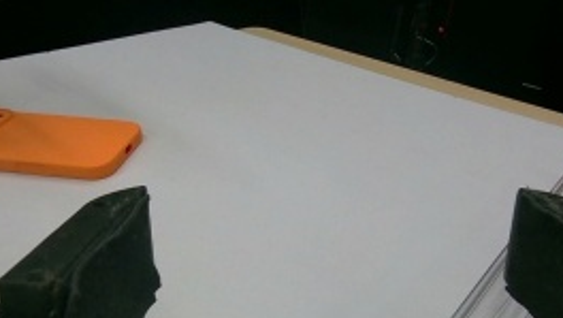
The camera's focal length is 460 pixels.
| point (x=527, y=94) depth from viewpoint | 74 inches. |
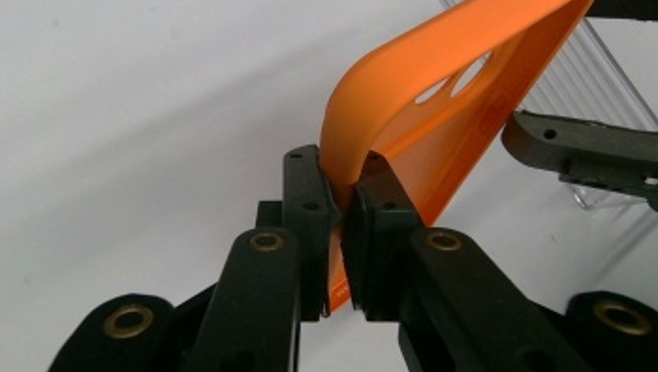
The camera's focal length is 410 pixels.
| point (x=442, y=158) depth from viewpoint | 6 inches. |
